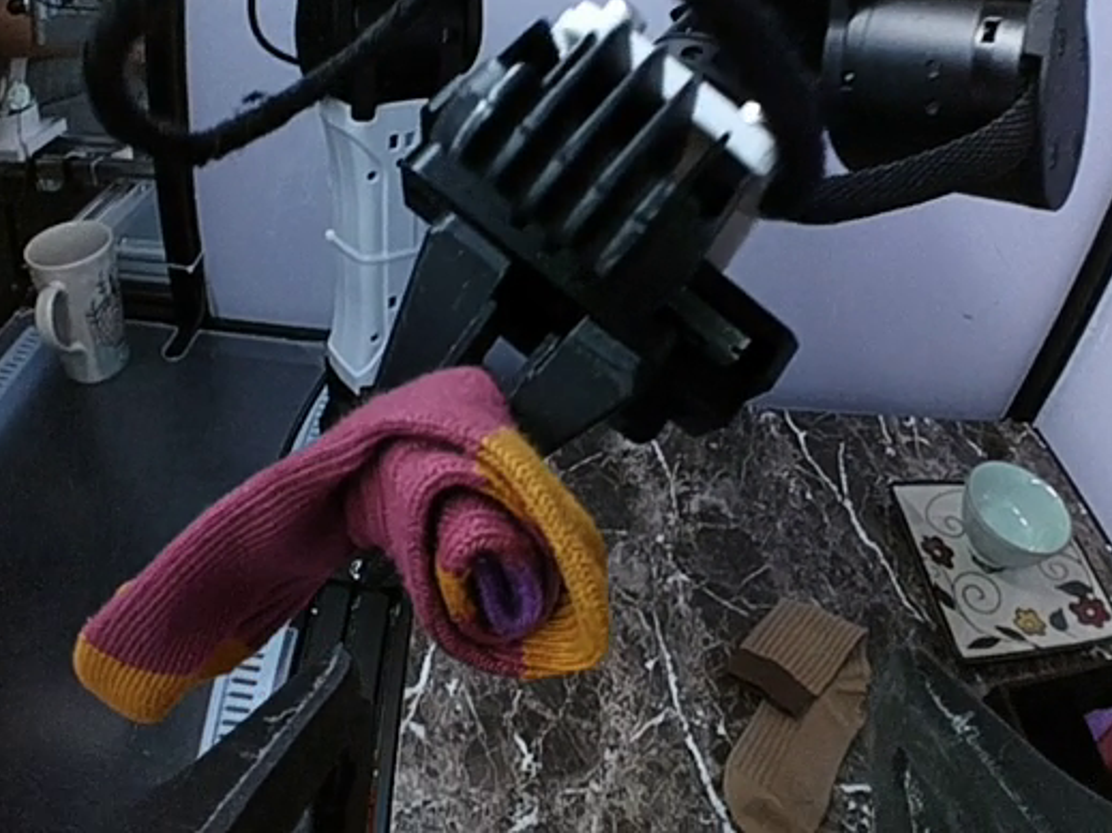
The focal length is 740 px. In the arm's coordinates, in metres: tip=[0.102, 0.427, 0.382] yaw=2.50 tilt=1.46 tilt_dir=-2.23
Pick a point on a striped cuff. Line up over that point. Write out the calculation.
Striped cuff: pixel (504, 581)
Spot straight below the gripper: below the picture
Gap right in the picture ≈ -0.019 m
Gap up in the picture ≈ 0.019 m
Picture right, in the arm's axes = (cos(yaw), sin(yaw)) = (cos(2.50), sin(2.50)) = (-0.801, 0.598)
Picture up, in the arm's axes = (-sin(yaw), cos(yaw)) = (-0.598, -0.801)
Move = gap right × picture right + gap up × picture up = -0.019 × (-0.801, 0.598) + 0.019 × (-0.598, -0.801) = (0.004, -0.027) m
Target = tip + move = (0.102, 0.427) + (0.004, -0.027) = (0.106, 0.400) m
Length of the move = √(0.004² + (-0.027)²) = 0.027 m
Lined up before moving (within 0.02 m)? 0.027 ≥ 0.02, so no
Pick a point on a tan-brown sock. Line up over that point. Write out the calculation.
Tan-brown sock: pixel (791, 729)
Spot straight below the gripper: below the picture
Gap right in the picture ≈ 0.187 m
Gap up in the picture ≈ 0.181 m
Picture right, in the arm's axes = (cos(yaw), sin(yaw)) = (cos(2.50), sin(2.50)) = (-0.801, 0.598)
Picture up, in the arm's axes = (-sin(yaw), cos(yaw)) = (-0.598, -0.801)
Move = gap right × picture right + gap up × picture up = 0.187 × (-0.801, 0.598) + 0.181 × (-0.598, -0.801) = (-0.258, -0.033) m
Target = tip + move = (0.102, 0.427) + (-0.258, -0.033) = (-0.156, 0.394) m
Length of the move = √((-0.258)² + (-0.033)²) = 0.260 m
Lined up before moving (within 0.02 m)? 0.260 ≥ 0.02, so no
